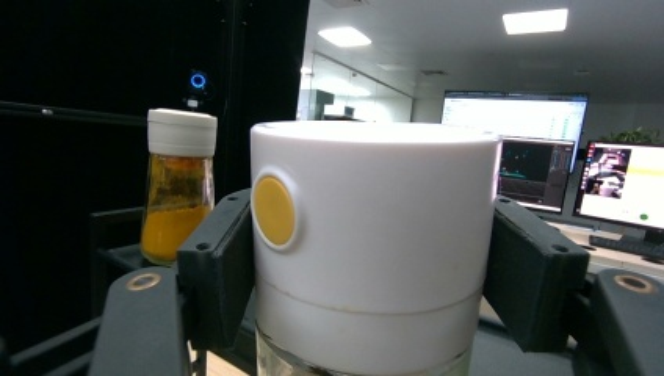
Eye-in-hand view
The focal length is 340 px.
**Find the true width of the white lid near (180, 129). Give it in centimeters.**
Probably around 3.2 cm.

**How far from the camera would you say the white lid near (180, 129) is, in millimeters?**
247 mm or so.

